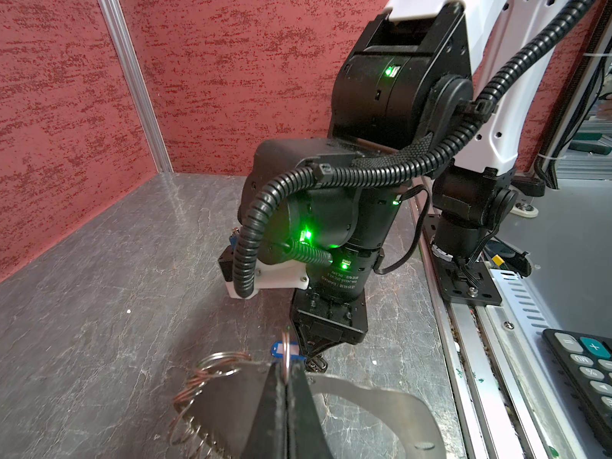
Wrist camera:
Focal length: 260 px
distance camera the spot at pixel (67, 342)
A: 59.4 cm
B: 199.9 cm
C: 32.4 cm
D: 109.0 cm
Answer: C
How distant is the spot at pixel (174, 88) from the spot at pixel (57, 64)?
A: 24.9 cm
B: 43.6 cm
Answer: A
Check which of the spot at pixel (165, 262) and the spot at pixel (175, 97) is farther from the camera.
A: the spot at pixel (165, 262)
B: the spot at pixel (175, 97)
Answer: B
